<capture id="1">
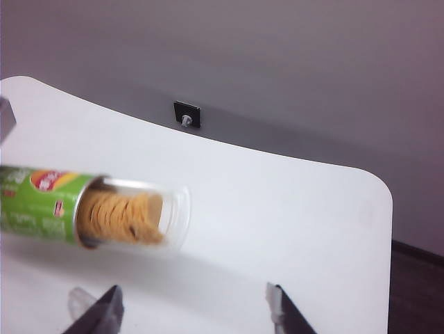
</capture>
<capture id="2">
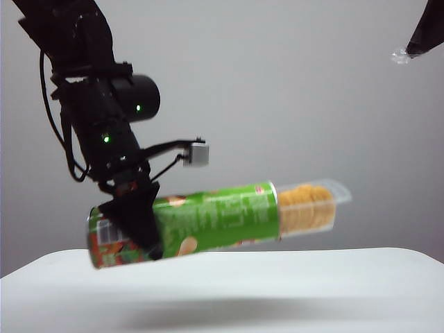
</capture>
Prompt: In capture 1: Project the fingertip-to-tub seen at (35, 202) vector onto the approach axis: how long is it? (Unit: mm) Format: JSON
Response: {"result_mm": 145}

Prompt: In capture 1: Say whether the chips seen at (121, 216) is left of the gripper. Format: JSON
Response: {"result": true}

